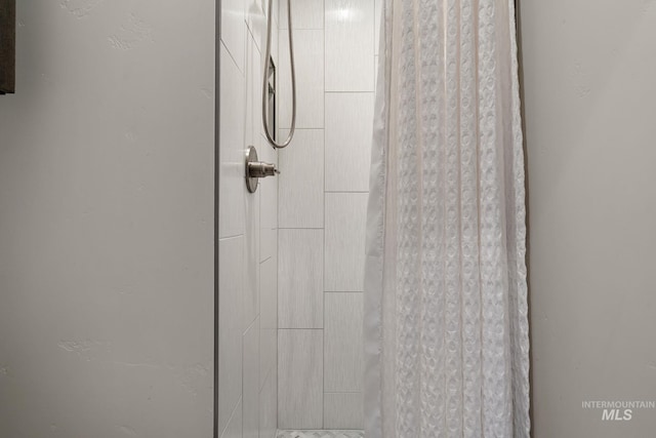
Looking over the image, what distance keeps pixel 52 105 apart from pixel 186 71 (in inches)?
10.0

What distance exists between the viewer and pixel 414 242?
0.93 meters

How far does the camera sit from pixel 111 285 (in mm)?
828

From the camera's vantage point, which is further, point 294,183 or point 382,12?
point 294,183

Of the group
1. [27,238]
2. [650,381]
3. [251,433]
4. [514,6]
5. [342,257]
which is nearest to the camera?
[650,381]

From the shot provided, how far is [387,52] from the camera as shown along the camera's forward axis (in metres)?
0.99

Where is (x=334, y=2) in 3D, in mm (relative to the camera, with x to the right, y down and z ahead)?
(26, -849, 1759)

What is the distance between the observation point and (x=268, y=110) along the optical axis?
153 cm

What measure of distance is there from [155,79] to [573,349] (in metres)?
0.91

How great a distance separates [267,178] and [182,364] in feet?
2.66

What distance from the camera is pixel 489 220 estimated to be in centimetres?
90

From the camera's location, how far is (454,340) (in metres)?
0.89

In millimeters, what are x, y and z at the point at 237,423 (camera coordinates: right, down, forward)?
(-206, 464, 1019)

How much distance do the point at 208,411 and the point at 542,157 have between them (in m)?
0.82

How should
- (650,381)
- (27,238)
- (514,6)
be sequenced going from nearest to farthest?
(650,381) → (27,238) → (514,6)

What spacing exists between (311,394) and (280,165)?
90cm

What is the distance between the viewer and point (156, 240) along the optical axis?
83 cm

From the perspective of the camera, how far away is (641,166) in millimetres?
642

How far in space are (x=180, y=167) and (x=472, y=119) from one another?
58 centimetres

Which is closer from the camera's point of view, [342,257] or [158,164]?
[158,164]

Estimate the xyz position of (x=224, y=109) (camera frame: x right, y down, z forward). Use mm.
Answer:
(-206, -220, 897)

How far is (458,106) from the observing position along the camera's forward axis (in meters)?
0.92

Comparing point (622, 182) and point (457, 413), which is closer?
point (622, 182)
